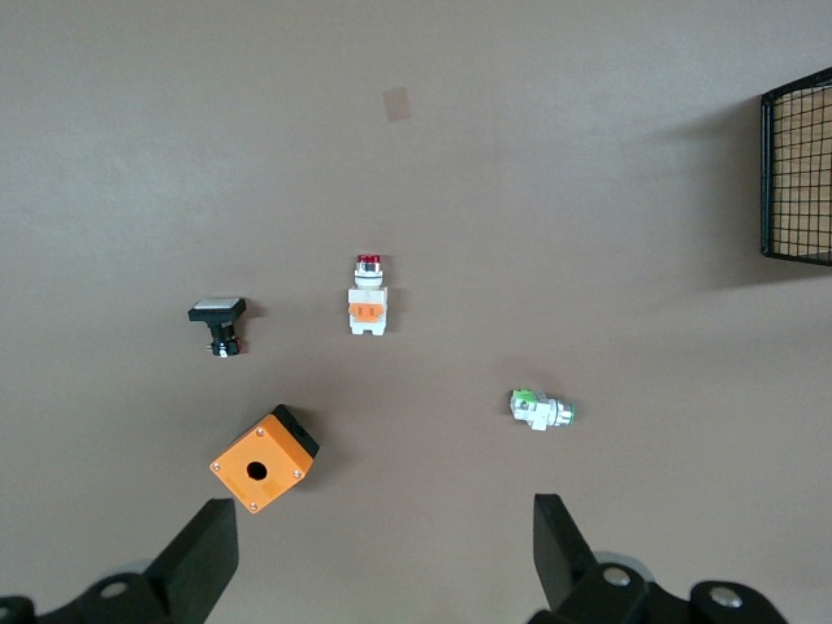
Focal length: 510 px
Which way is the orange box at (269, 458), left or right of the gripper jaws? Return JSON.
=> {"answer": "left"}
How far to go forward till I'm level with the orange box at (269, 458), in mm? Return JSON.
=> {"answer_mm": 345}
